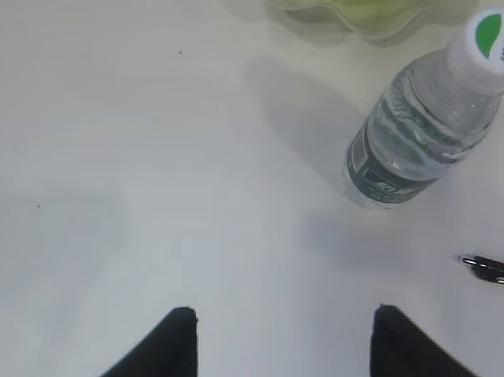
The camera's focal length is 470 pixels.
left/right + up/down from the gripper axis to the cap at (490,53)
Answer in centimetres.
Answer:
In gripper coordinates, pointing the fingers straight at the cap at (490,53) calls for a shift of 8 cm right and 6 cm up.
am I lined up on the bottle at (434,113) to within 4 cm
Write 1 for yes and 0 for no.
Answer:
0
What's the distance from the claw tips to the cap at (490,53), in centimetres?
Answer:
Distance is 14 cm.
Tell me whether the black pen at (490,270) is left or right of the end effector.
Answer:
It's right for the black pen at (490,270).
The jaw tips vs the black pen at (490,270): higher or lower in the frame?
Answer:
The jaw tips are lower in the frame.
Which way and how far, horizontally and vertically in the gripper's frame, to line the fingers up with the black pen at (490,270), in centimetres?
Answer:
The gripper should go 15 cm right and 9 cm down.
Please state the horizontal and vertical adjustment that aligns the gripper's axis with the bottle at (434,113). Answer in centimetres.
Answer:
To line the gripper up with the bottle at (434,113) in its own frame, it should move 7 cm right and 4 cm up.
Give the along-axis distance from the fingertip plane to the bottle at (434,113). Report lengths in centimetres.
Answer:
13 cm or so.
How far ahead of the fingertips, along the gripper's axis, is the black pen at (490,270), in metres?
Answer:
About 0.21 m.
